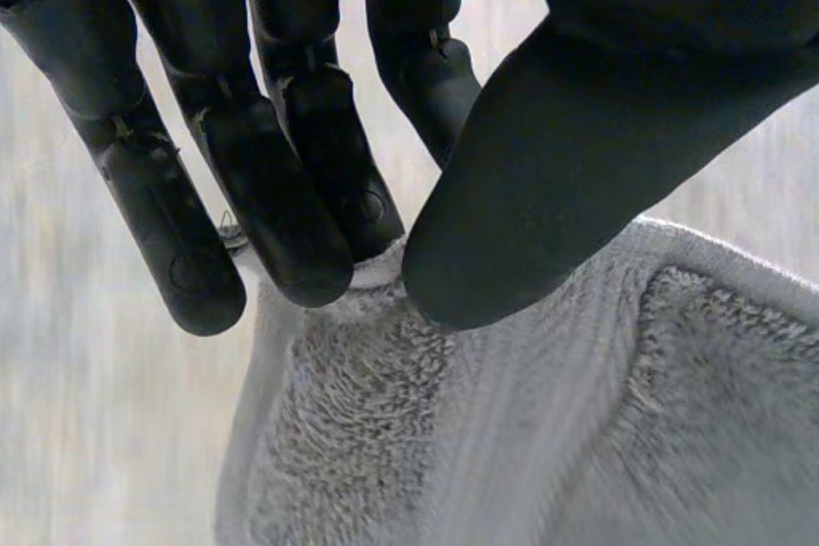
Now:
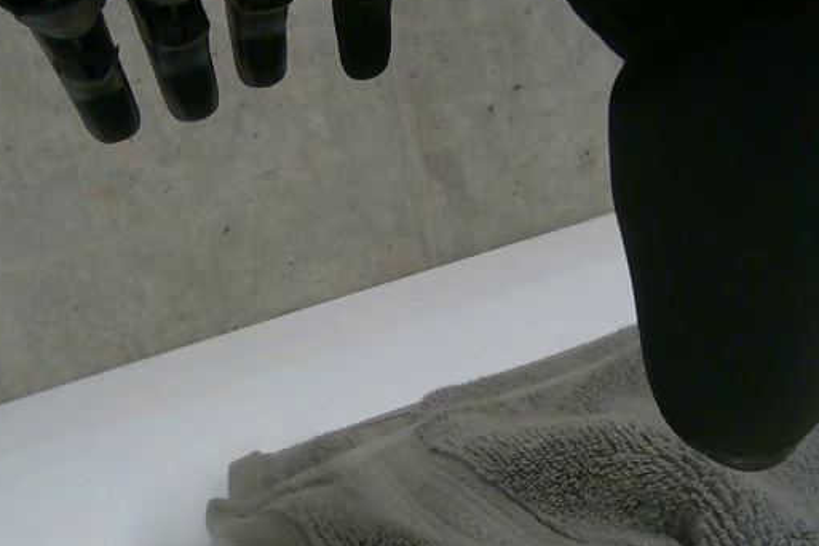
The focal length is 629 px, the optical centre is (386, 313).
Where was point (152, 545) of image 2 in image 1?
out of view
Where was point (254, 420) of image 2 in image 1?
out of view
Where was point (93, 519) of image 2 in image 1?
out of view
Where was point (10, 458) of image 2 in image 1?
out of view
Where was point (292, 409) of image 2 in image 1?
out of view
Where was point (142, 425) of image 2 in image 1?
out of view
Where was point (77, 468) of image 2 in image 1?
out of view
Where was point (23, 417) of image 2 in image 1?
out of view
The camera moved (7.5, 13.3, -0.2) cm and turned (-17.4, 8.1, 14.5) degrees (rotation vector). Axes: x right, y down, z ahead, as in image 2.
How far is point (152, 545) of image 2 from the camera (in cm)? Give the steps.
In image 1: out of view, so can't triangulate
Depth by eye ≈ 29.3 cm
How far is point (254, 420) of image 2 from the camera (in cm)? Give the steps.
In image 1: out of view, so can't triangulate
Depth by eye ≈ 41.7 cm
